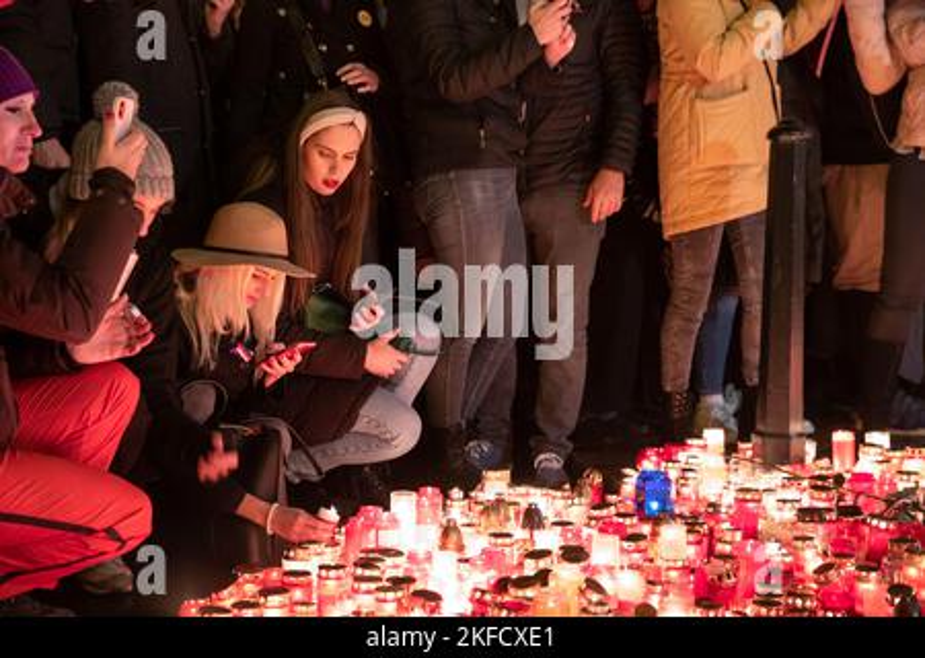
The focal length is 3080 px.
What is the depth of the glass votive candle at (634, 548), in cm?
761.5
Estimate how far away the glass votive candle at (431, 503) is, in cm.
828.9
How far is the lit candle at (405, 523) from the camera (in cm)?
817.2
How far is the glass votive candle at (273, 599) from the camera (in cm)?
655.5
